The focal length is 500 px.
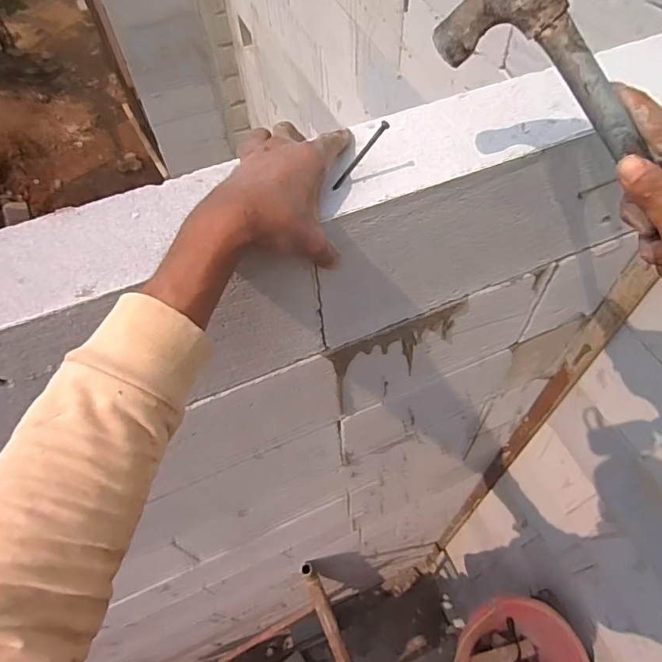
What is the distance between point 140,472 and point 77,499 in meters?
0.034

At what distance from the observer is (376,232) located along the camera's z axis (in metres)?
0.424

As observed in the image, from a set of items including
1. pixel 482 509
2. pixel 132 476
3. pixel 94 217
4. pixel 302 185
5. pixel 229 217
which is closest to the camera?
pixel 132 476

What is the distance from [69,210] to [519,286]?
1.642 feet

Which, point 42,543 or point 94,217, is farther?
point 94,217

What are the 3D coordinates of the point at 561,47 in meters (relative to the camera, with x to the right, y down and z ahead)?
(0.138, -0.170, 0.288)

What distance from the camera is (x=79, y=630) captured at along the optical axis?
26.1cm

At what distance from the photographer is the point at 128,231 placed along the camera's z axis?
1.282 ft

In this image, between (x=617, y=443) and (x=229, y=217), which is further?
(x=617, y=443)

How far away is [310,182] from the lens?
1.155ft

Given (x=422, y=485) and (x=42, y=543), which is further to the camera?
(x=422, y=485)

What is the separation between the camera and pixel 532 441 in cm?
124.5

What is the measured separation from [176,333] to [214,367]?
0.213m

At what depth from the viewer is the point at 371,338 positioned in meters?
0.573

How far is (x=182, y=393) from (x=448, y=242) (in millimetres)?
304

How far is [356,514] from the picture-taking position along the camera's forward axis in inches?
52.94

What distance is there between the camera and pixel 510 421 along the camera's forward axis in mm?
1186

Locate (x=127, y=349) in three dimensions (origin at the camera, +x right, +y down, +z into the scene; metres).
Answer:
(-0.109, 0.009, 0.273)

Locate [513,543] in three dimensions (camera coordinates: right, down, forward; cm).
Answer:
(59.9, 68.7, 166.9)

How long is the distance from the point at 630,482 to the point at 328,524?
77.8 cm

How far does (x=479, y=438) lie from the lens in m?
1.174

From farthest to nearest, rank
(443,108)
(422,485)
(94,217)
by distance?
(422,485), (443,108), (94,217)

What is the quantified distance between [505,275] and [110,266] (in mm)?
431
